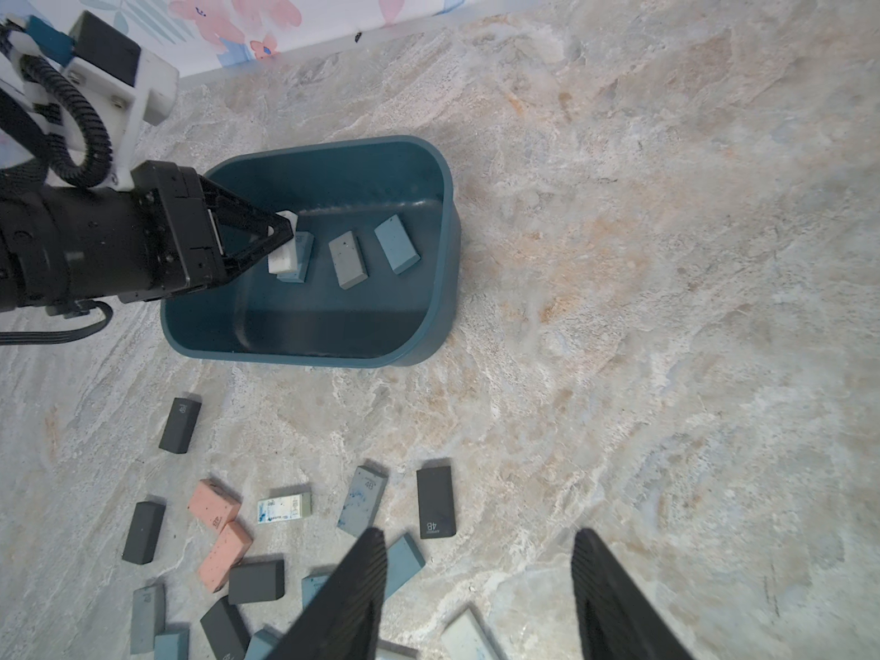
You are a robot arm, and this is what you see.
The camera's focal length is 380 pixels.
Question: Turned upside down, would this picture show the grey-blue eraser @ (396, 243) on the gripper's right?
Answer: yes

Question: If the image were rotated a full 360 degrees, which side would the black eraser @ (183, 408) be on, left or right?
Answer: left

Question: If the camera were pointing due south, would the black eraser @ (183, 408) be west or east of the grey-blue eraser @ (396, 243)?
Answer: east

Question: Which half of the photo, left or right, would you crop off to get rid of the dark eraser @ (142, 536)?
Answer: left

